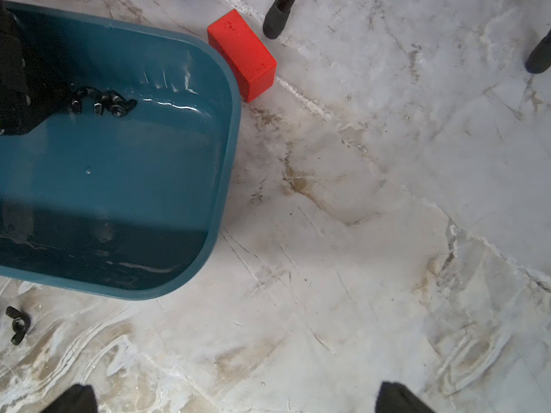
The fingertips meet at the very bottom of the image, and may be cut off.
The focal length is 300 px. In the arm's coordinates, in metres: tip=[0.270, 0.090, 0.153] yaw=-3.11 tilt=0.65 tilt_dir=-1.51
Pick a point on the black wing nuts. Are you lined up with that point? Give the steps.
Black wing nuts: at (105, 103)
Going straight down, the gripper lands at: (243, 334)
Error right in the picture: about -0.117 m
Error up in the picture: about 0.176 m
Picture right, in the arm's axes = (cos(yaw), sin(yaw)) = (cos(-3.11), sin(-3.11)) = (-1.000, -0.032)
Picture up, in the arm's axes = (-sin(yaw), cos(yaw)) = (0.032, -1.000)
Move = error right * picture right + error up * picture up = -0.117 * (-1.000, -0.032) + 0.176 * (0.032, -1.000) = (0.123, -0.172) m
Target = tip + move = (0.270, 0.090) + (0.123, -0.172) = (0.393, -0.082) m
Length of the move = sqrt(0.123^2 + (-0.172)^2) = 0.211 m
Lined up (within 0.02 m)? 0.211 >= 0.02, so no
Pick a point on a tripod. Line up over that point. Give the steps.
Tripod: at (283, 1)
Going straight down, the gripper lands at: (243, 334)
Error right in the picture: about 0.031 m
Error up in the picture: about 0.243 m
Picture right, in the arm's axes = (cos(yaw), sin(yaw)) = (cos(-3.11), sin(-3.11)) = (-1.000, -0.032)
Picture up, in the arm's axes = (-sin(yaw), cos(yaw)) = (0.032, -1.000)
Move = error right * picture right + error up * picture up = 0.031 * (-1.000, -0.032) + 0.243 * (0.032, -1.000) = (-0.023, -0.244) m
Target = tip + move = (0.270, 0.090) + (-0.023, -0.244) = (0.247, -0.154) m
Length of the move = sqrt((-0.023)^2 + (-0.244)^2) = 0.245 m
Already lined up (within 0.02 m)? 0.245 >= 0.02, so no
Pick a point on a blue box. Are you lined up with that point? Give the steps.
Blue box: at (141, 184)
Going straight down, the gripper lands at: (243, 334)
Error right in the picture: about -0.085 m
Error up in the picture: about 0.111 m
Picture right, in the arm's axes = (cos(yaw), sin(yaw)) = (cos(-3.11), sin(-3.11)) = (-1.000, -0.032)
Picture up, in the arm's axes = (-sin(yaw), cos(yaw)) = (0.032, -1.000)
Move = error right * picture right + error up * picture up = -0.085 * (-1.000, -0.032) + 0.111 * (0.032, -1.000) = (0.089, -0.108) m
Target = tip + move = (0.270, 0.090) + (0.089, -0.108) = (0.359, -0.018) m
Length of the move = sqrt(0.089^2 + (-0.108)^2) = 0.140 m
Lined up (within 0.02 m)? 0.140 >= 0.02, so no
